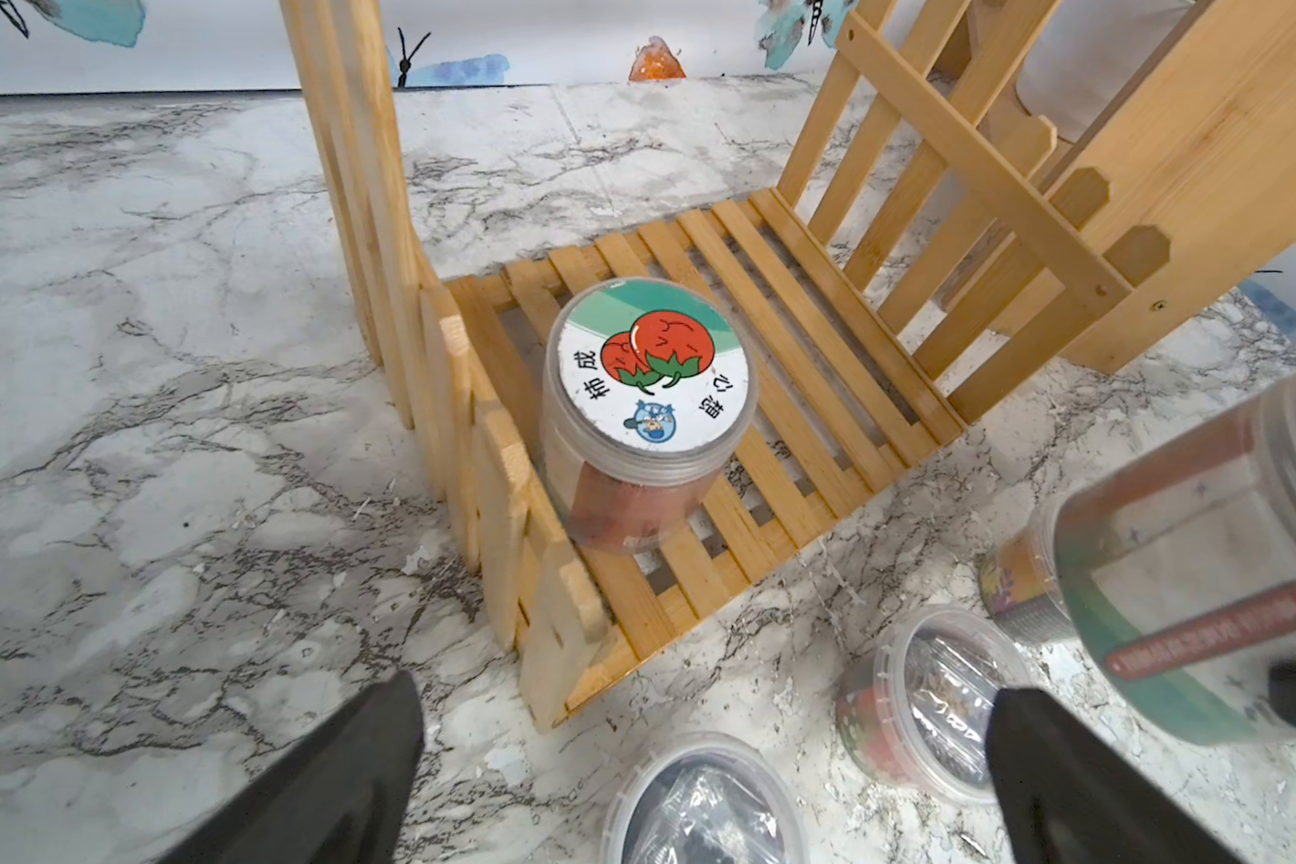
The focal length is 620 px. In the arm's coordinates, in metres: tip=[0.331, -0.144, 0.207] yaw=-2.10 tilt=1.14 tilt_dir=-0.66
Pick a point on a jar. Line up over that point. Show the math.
Jar: pixel (648, 372)
Going straight down, the gripper lands at: (572, 808)
Gap right in the image ~ 0.002 m
Gap up in the image ~ 0.121 m
Image right, in the arm's axes = (cos(yaw), sin(yaw)) = (cos(-2.10), sin(-2.10)) = (-0.505, -0.863)
Image up, in the arm's axes = (-sin(yaw), cos(yaw)) = (0.863, -0.505)
Move = gap right * image right + gap up * image up = 0.002 * (-0.505, -0.863) + 0.121 * (0.863, -0.505) = (0.103, -0.063) m
New position = tip + move = (0.331, -0.144) + (0.103, -0.063) = (0.434, -0.207) m
Distance to move = sqrt(0.103**2 + (-0.063)**2) = 0.121 m
Lined up before the move (within 0.02 m)? 0.121 >= 0.02, so no
